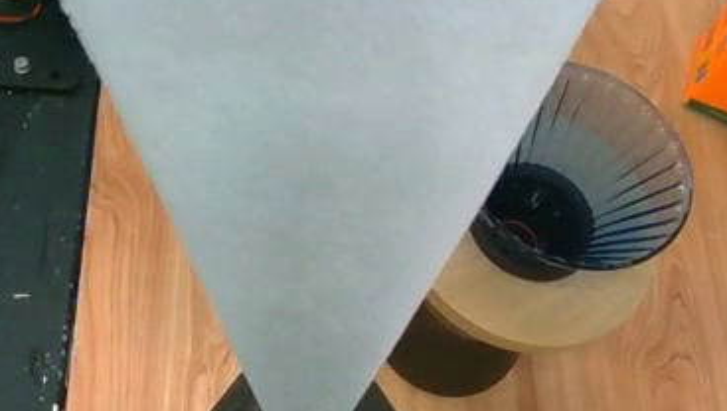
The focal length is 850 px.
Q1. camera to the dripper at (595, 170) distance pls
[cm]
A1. About 38.9 centimetres from the camera.

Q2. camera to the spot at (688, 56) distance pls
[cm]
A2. About 65.5 centimetres from the camera.

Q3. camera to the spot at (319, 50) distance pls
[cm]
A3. About 9.5 centimetres from the camera.

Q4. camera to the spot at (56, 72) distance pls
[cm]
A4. About 54.2 centimetres from the camera.

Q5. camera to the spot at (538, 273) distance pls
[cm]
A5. About 36.7 centimetres from the camera.

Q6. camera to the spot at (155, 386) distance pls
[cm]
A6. About 46.6 centimetres from the camera.

